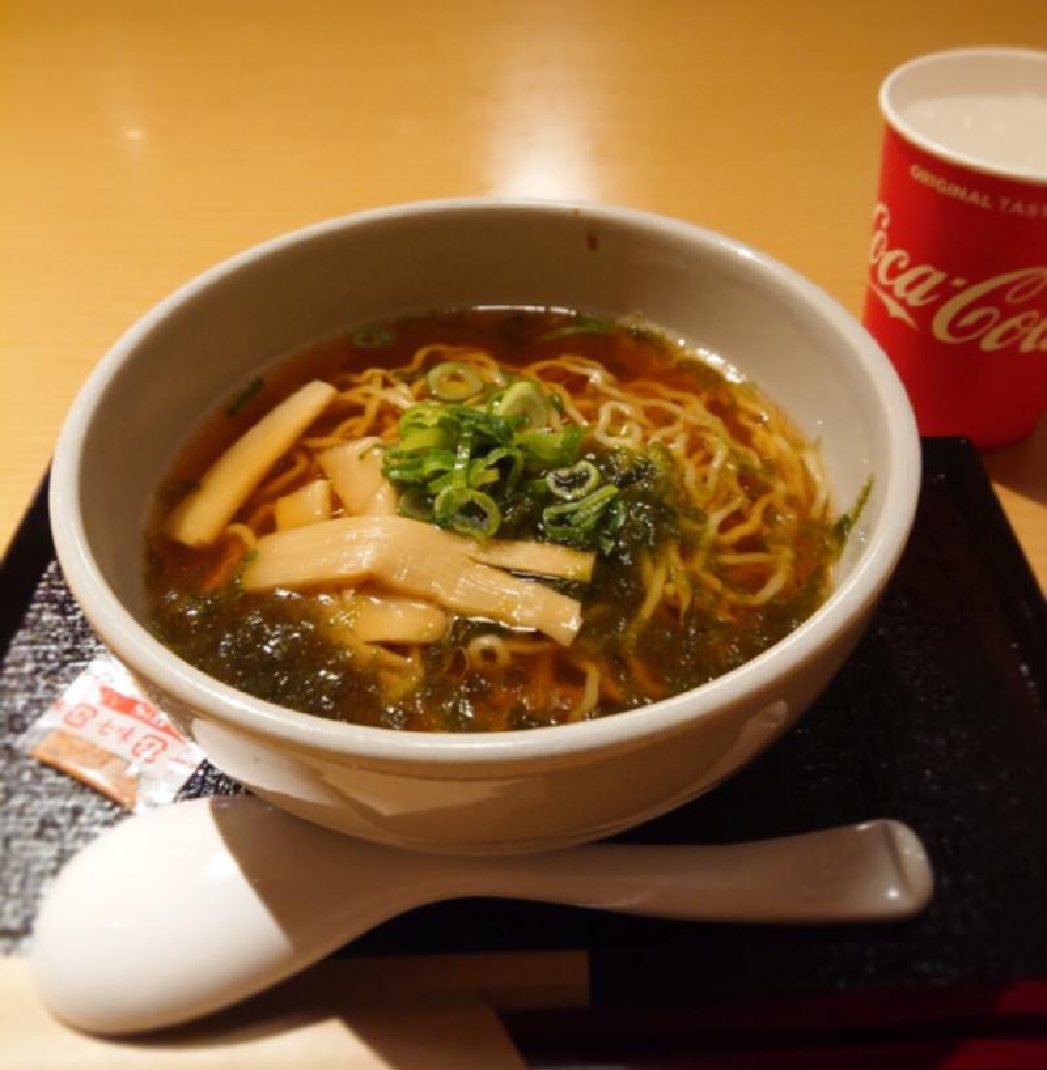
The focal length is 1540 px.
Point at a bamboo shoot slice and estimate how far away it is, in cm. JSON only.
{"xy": [408, 572], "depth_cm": 32.9}
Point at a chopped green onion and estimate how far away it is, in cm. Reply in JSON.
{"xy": [467, 512], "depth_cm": 34.0}
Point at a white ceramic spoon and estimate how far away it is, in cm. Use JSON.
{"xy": [334, 888], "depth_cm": 29.0}
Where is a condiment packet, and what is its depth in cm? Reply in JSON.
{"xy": [114, 739], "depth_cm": 32.2}
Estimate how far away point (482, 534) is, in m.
0.34
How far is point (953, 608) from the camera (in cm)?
34.2
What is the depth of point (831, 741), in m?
0.32
